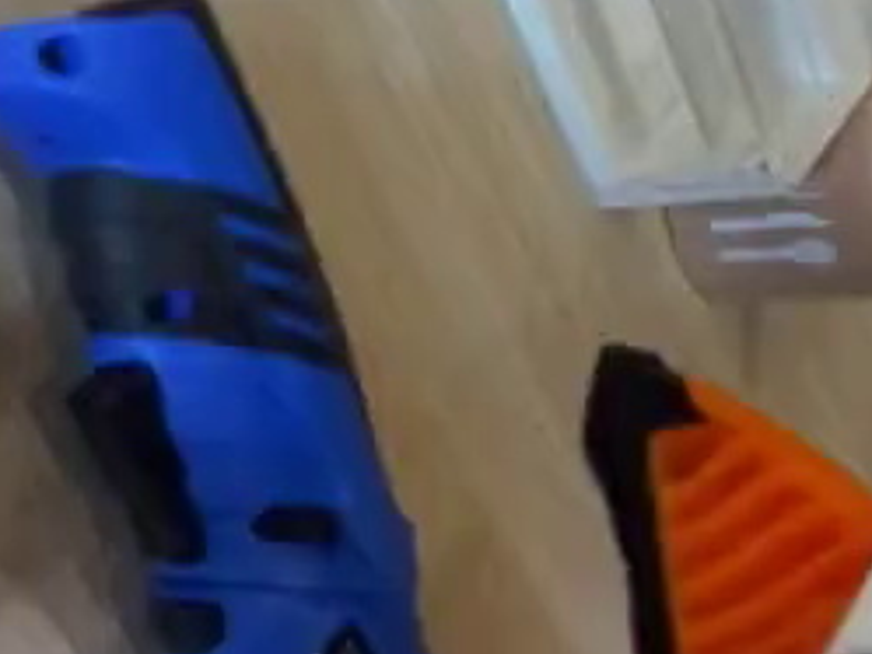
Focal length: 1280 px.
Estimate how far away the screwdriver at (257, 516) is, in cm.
21.0
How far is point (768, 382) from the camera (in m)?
0.381
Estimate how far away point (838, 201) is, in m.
0.312
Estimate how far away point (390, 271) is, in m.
0.281
